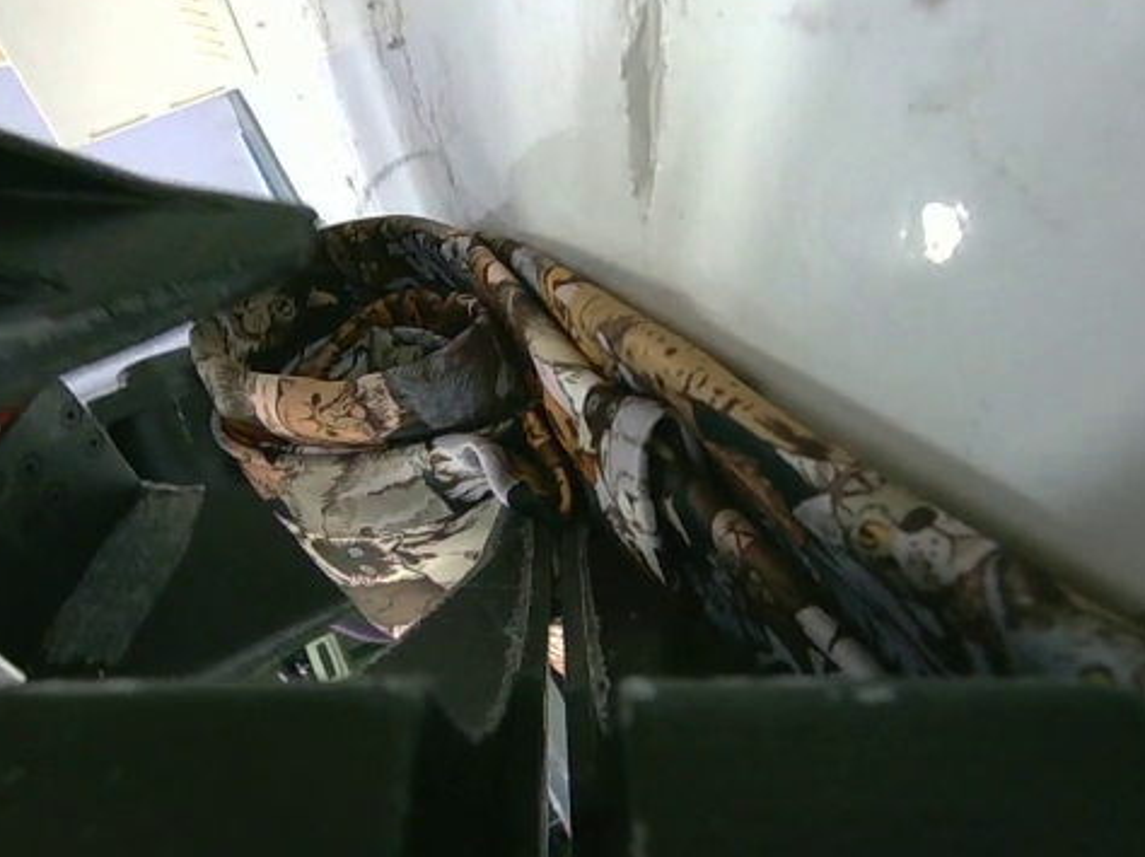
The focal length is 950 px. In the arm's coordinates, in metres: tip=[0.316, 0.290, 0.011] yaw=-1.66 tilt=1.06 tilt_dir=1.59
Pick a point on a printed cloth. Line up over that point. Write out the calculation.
Printed cloth: at (431, 380)
Where the gripper would land: (562, 508)
Error right in the picture ≈ -0.014 m
Error up in the picture ≈ 0.028 m
Picture right, in the arm's axes = (cos(yaw), sin(yaw)) = (cos(-1.66), sin(-1.66)) = (-0.089, -0.996)
Picture up, in the arm's axes = (-sin(yaw), cos(yaw)) = (0.996, -0.089)
Move = error right * picture right + error up * picture up = -0.014 * (-0.089, -0.996) + 0.028 * (0.996, -0.089) = (0.029, 0.011) m
Goal = tip + move = (0.316, 0.290) + (0.029, 0.011) = (0.345, 0.301) m
Distance to move = sqrt(0.029^2 + 0.011^2) = 0.031 m
Lined up before the move (within 0.02 m)? 0.031 >= 0.02, so no
